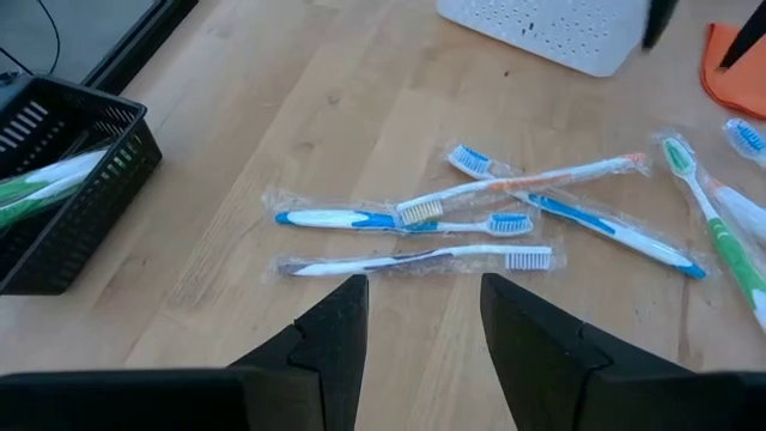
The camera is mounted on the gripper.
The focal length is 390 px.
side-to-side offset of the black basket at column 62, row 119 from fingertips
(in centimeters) 28.0 left
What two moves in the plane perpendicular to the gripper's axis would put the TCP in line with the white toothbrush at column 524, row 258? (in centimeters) 8.1 right, then 5.6 down
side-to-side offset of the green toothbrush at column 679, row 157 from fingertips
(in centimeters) 20.0 right
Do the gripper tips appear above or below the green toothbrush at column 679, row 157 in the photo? below
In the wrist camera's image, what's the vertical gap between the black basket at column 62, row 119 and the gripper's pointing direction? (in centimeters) 2.5 up
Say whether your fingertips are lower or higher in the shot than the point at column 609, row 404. higher
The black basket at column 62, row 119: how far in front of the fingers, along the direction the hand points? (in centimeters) 23.0
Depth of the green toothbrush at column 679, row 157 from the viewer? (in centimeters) 27.6
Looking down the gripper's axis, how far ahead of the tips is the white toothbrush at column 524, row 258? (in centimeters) 13.6
